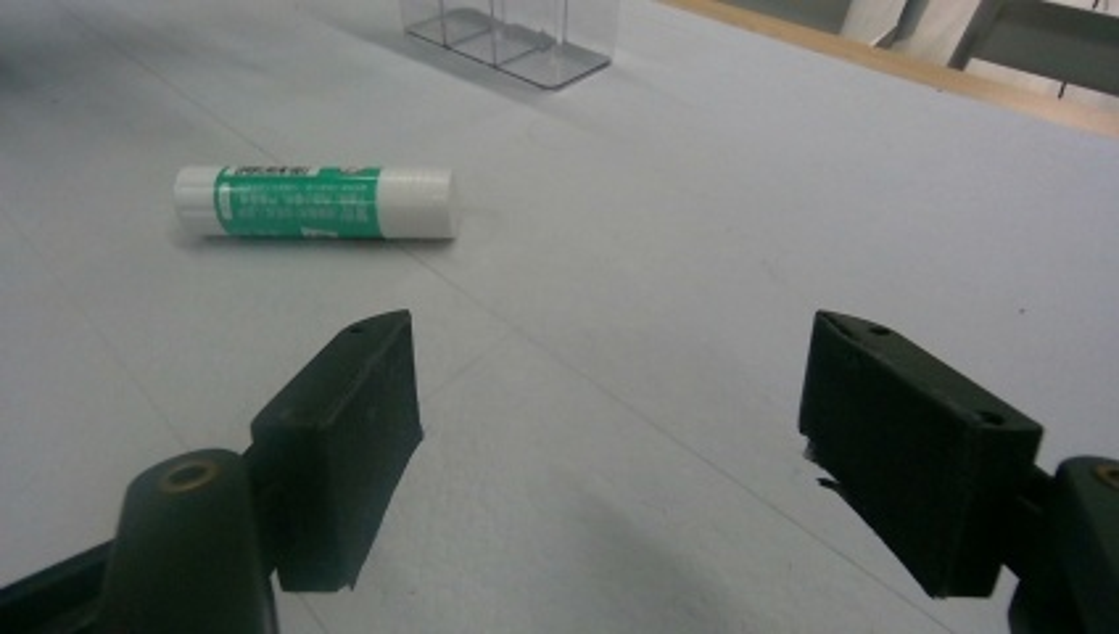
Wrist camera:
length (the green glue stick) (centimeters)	9.8
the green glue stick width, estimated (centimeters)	2.4
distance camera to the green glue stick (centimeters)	20.2
